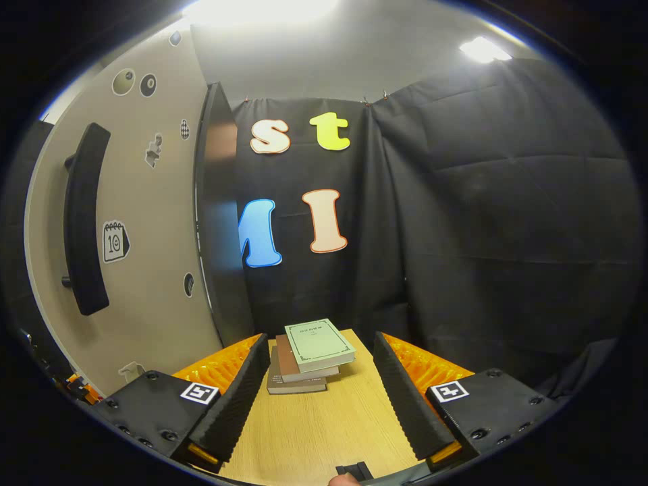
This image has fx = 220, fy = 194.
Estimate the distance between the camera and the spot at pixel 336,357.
Around 19.6 in.
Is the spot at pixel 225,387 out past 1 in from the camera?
Yes.
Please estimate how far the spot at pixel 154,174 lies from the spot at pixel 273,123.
Around 31.0 in.
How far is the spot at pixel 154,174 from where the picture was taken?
Around 7.8 in.
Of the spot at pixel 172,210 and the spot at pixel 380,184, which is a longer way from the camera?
The spot at pixel 380,184.
